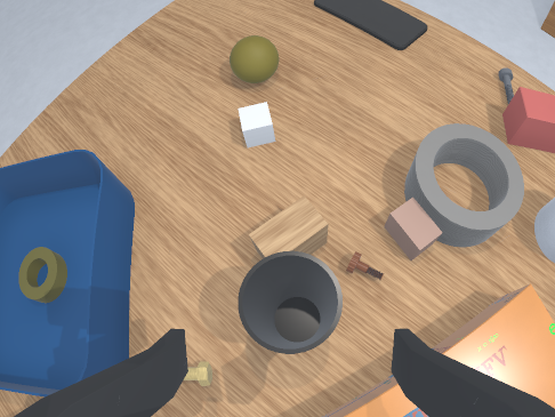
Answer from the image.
So how far away from us is the bolt at <362, 266> in this picture? Round it.
Answer: 32 cm
Tell me the distance from the camera to the block at <291, 231>. Round it.
Answer: 30 cm
how far away is the point at <340, 33> from the camera in this shot
Round it.
Answer: 46 cm
How far does the cup at <290, 302> lie from the point of view of this shot? Round it.
Answer: 32 cm
What distance is the point at <240, 376> from the camera at? Round it.
Answer: 30 cm
